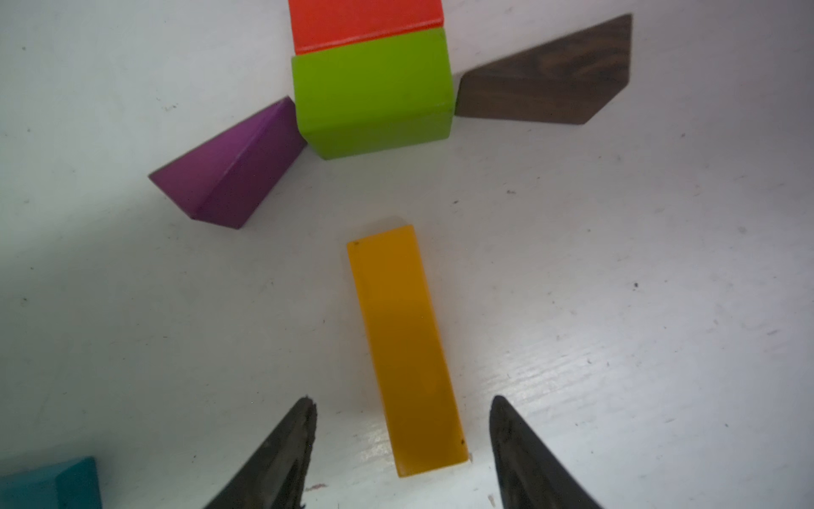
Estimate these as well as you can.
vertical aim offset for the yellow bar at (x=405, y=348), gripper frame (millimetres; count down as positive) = -3
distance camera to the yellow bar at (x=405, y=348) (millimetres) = 115
